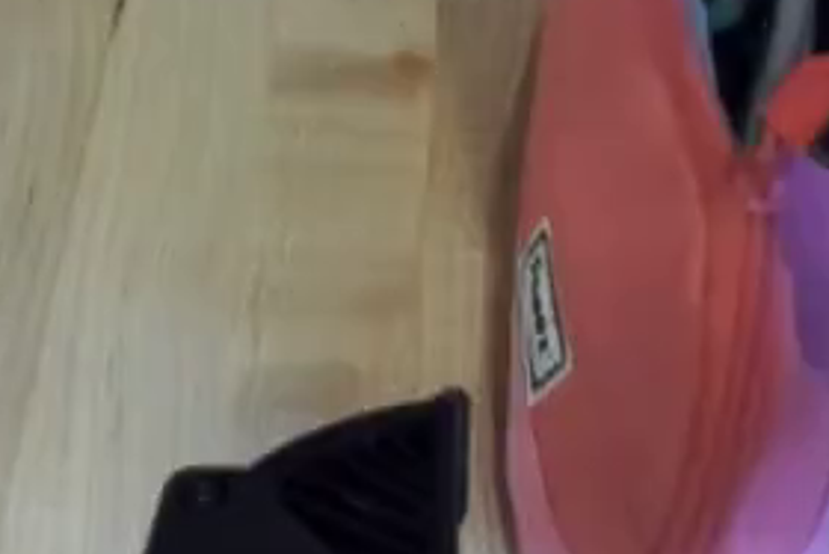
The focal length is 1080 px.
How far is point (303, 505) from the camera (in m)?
0.15
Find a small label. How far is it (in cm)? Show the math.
Pixel: (537, 300)
Endpoints: (534, 236), (551, 390)
Span in pixels = √((551 − 534)² + (390 − 236)²) = 155 px
True span ≈ 3.3 cm
Depth = focal length × true span / span in pixels = 1080 × 3.3 / 155 = 23.0 cm
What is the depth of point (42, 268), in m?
0.28
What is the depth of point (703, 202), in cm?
20.9
